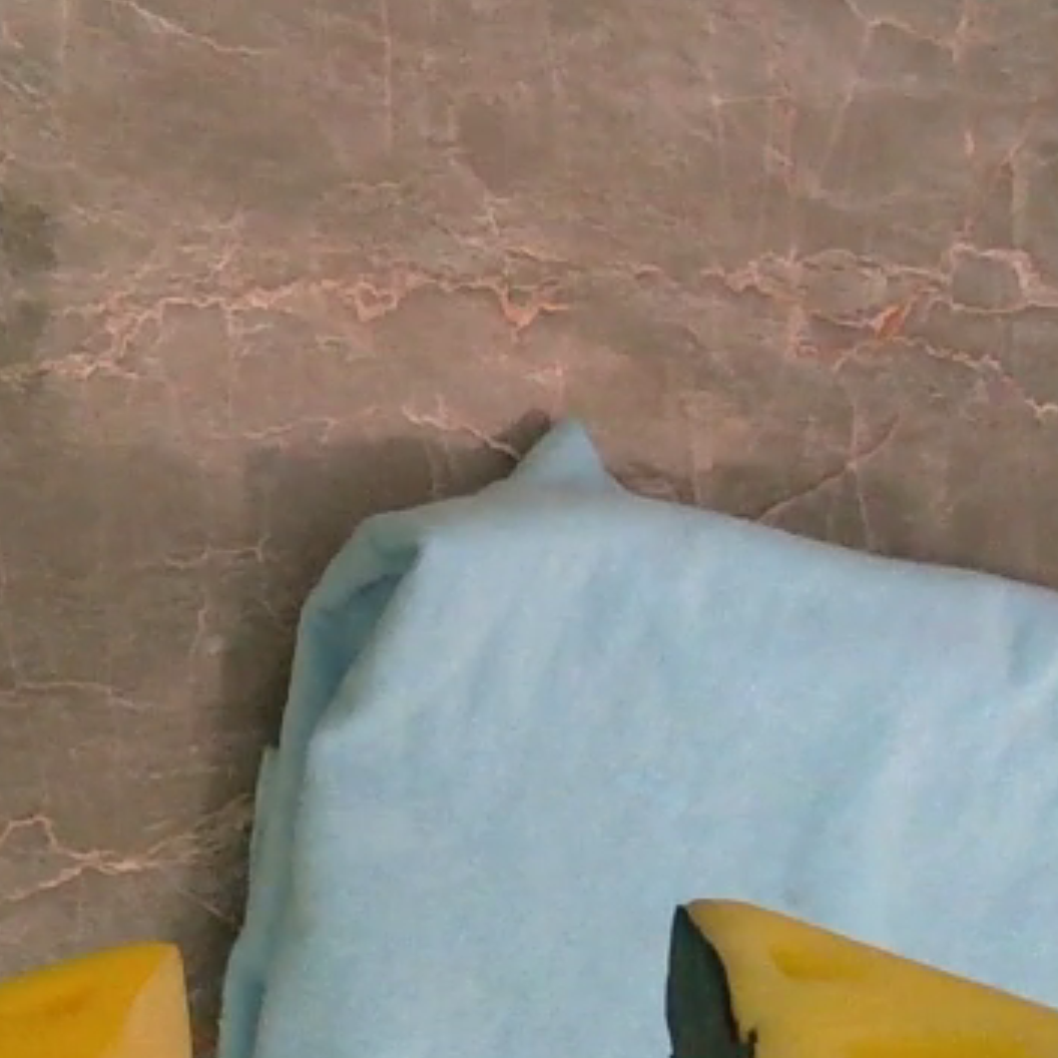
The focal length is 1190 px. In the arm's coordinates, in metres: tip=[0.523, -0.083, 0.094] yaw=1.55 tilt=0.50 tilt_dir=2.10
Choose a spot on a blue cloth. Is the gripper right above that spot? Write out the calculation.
Blue cloth: at (587, 707)
Spot straight below the gripper: (191, 686)
Error right in the image ≈ 0.047 m
Error up in the image ≈ -0.001 m
Image right, in the arm's axes = (cos(yaw), sin(yaw)) = (cos(1.55), sin(1.55)) = (0.021, 1.000)
Image up, in the arm's axes = (-sin(yaw), cos(yaw)) = (-1.000, 0.021)
Move = error right × image right + error up × image up = 0.047 × (0.021, 1.000) + (-0.001) × (-1.000, 0.021) = (0.002, 0.047) m
New position = tip + move = (0.523, -0.083) + (0.002, 0.047) = (0.525, -0.036) m
Distance to move = √(0.002² + 0.047²) = 0.047 m
Lined up (within 0.02 m)? 0.047 ≥ 0.02, so no
